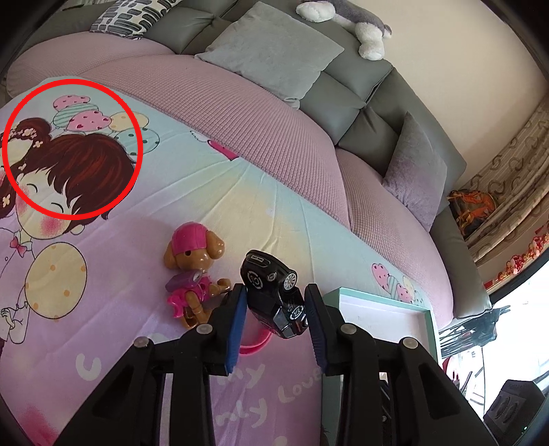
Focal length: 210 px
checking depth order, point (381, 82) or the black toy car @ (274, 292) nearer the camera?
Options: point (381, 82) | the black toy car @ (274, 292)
the black toy car @ (274, 292)
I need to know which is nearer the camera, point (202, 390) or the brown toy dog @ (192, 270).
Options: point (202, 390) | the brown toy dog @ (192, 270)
point (202, 390)
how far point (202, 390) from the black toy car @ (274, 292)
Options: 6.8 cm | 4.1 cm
6.8 cm
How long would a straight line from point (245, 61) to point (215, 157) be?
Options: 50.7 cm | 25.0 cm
50.7 cm
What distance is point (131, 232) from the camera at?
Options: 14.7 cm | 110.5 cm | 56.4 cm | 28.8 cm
14.7 cm
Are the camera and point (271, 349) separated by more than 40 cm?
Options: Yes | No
No
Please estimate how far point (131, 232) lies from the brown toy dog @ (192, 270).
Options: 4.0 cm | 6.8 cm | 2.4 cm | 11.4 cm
6.8 cm
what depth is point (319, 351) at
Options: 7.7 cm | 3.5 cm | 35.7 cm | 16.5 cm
7.7 cm
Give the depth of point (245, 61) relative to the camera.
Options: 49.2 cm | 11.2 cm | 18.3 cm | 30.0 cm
49.2 cm
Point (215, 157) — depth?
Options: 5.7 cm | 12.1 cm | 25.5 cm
25.5 cm
